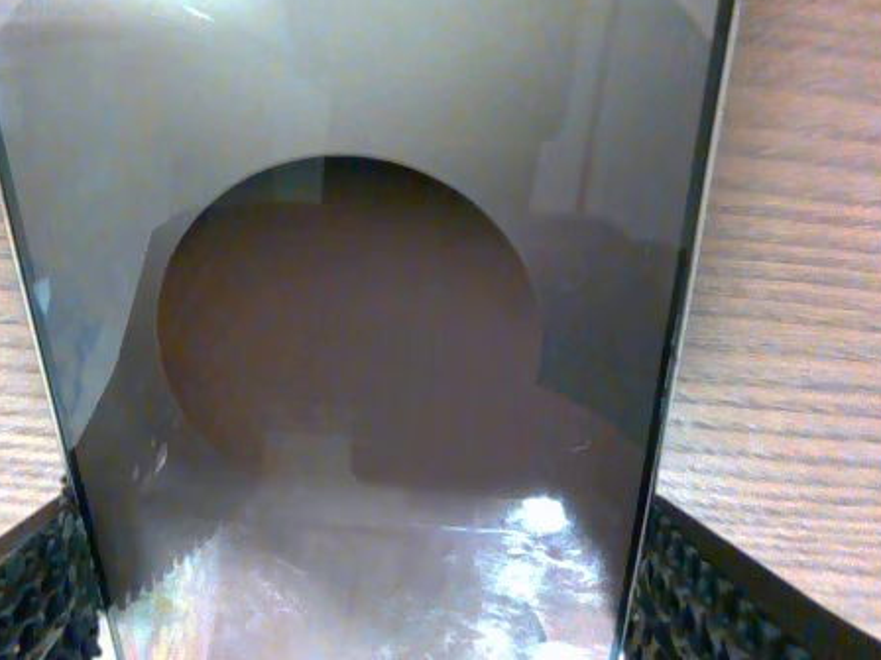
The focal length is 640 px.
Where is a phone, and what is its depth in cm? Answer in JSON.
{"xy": [352, 158], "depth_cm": 8.6}
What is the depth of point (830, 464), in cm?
11.0
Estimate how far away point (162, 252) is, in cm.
9.0
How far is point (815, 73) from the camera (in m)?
0.088
